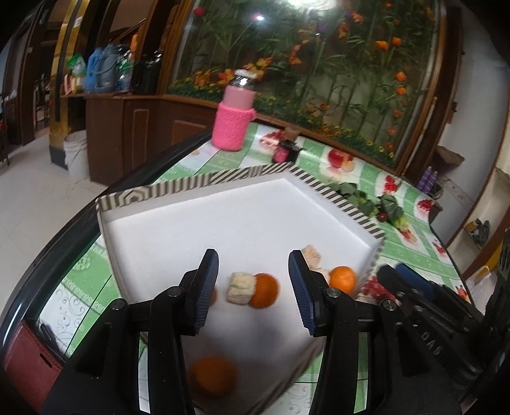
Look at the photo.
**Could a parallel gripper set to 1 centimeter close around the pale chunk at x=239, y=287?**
No

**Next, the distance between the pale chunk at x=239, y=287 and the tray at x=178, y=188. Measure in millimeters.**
141 millimeters

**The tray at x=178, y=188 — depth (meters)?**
0.225 meters

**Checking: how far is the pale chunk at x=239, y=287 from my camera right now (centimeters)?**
14.5 centimeters

